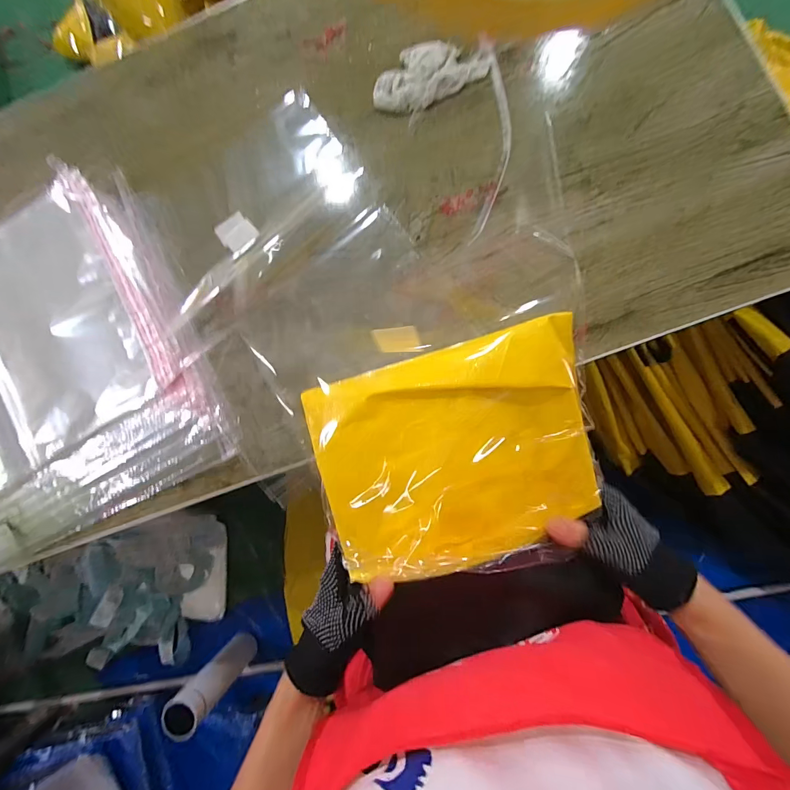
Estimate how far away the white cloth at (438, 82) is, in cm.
44.2
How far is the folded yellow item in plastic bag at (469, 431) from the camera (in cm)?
30.9
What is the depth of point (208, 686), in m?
0.72
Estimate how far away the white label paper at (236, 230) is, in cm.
45.7
